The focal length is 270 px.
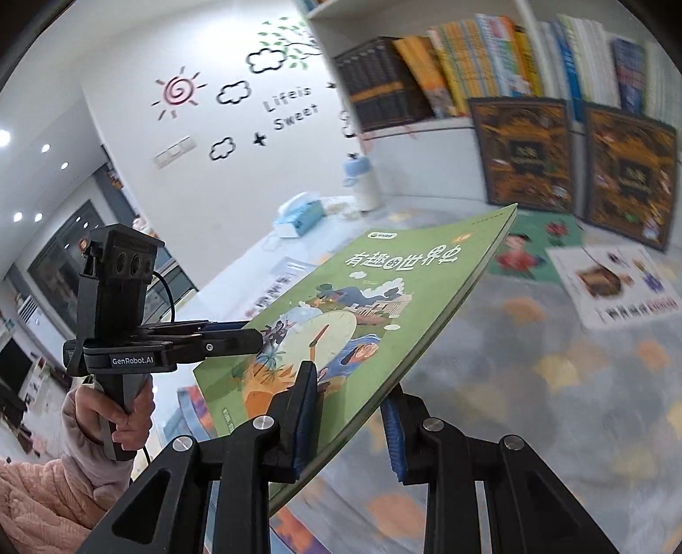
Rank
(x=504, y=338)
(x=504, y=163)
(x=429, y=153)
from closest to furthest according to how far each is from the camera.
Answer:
(x=504, y=338)
(x=504, y=163)
(x=429, y=153)

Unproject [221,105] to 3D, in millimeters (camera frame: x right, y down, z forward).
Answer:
(-748, -1105, 1335)

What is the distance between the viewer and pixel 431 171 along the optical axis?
58.7cm

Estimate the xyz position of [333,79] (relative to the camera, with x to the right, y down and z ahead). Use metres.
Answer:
(-0.021, -0.533, 0.584)

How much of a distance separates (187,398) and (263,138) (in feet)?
5.556

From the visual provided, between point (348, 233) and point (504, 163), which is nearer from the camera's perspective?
point (504, 163)

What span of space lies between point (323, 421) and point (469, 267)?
0.102 metres

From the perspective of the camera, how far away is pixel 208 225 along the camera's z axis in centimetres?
149.3

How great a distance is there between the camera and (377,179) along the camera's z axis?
71.7 cm

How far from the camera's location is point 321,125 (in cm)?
186.7

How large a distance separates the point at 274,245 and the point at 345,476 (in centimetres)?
63.3

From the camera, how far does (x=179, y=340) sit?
0.153 m

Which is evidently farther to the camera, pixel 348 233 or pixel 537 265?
pixel 348 233

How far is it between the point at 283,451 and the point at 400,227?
53.1cm

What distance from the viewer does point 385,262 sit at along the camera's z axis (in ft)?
0.663

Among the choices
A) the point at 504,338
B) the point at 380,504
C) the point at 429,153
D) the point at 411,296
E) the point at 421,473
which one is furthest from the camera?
the point at 429,153

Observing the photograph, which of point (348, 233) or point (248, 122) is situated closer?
point (348, 233)

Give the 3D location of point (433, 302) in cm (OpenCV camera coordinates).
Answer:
(4.4, 1.2, 12.3)

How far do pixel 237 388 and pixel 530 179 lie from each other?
56.4cm

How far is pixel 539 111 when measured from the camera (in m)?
0.303

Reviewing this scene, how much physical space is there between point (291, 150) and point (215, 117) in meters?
0.602

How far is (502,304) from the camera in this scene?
0.296 m

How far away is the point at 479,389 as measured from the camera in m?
0.227
